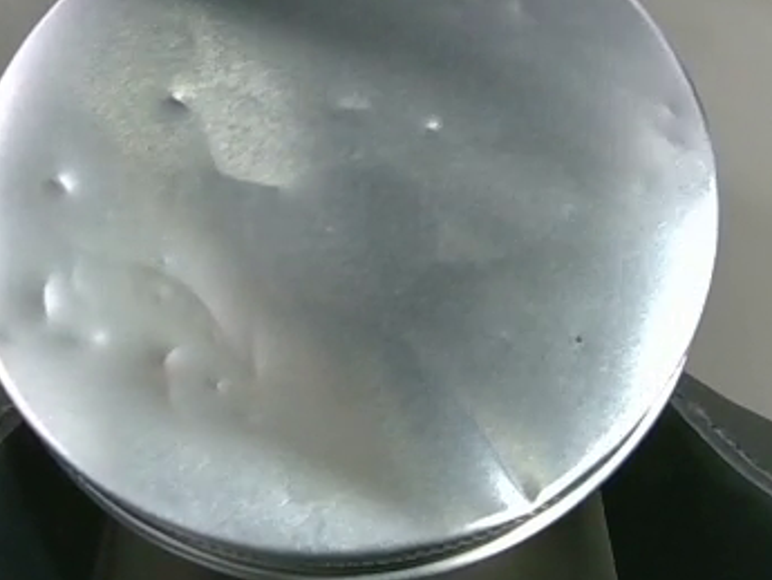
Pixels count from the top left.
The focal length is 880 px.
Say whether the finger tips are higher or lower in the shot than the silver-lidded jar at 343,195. lower
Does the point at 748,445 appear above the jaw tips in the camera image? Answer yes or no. no
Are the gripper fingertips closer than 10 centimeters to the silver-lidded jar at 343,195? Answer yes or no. yes
